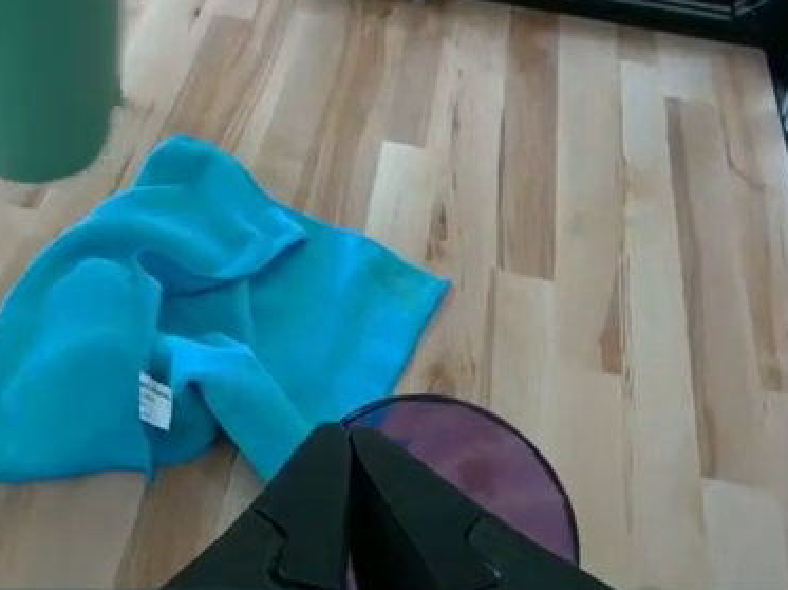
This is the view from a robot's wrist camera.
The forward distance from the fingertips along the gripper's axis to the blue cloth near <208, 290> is 12.0in.
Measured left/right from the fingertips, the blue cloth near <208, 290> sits 2.5in left.
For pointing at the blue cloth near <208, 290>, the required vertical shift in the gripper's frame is down.
